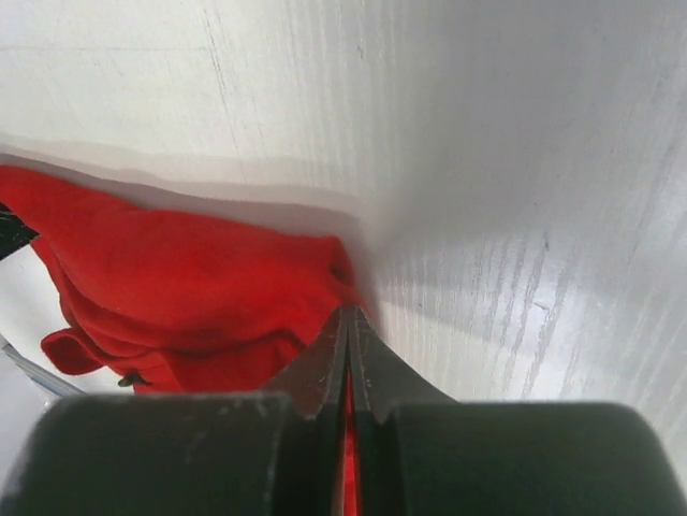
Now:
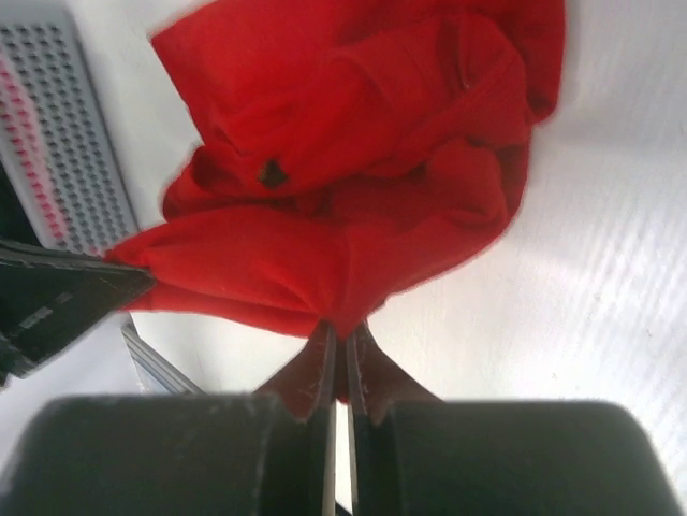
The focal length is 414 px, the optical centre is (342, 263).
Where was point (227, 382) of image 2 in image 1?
[110, 389]
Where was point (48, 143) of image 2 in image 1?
out of view
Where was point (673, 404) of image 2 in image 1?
[479, 358]
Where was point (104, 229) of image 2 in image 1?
out of view
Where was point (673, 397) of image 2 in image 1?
[476, 351]
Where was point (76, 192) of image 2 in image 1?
out of view
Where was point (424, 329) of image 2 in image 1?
hidden
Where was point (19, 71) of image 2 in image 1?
out of view
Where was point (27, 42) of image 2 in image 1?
out of view
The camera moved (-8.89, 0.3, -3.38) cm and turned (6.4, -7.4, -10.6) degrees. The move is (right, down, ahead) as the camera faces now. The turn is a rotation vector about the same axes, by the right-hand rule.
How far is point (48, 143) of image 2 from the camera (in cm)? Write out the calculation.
Match in image 1: out of view, so can't triangulate
Depth ≈ 39.7 cm
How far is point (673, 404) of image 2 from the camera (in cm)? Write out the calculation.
Match in image 1: (479, 358)
Lens distortion: too large to triangulate
Depth ≈ 19.1 cm
